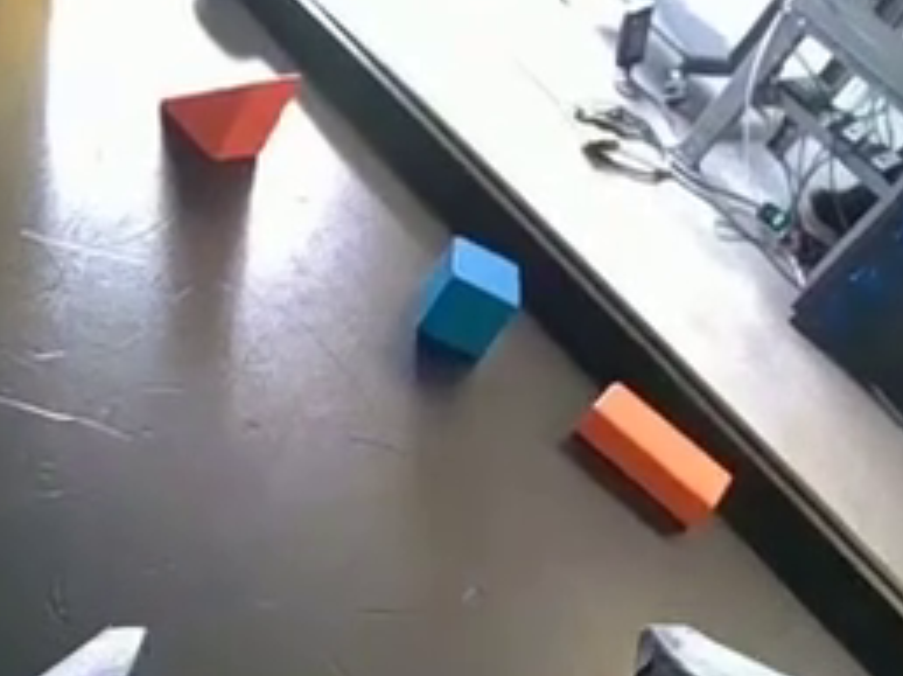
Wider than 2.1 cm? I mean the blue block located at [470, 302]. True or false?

true

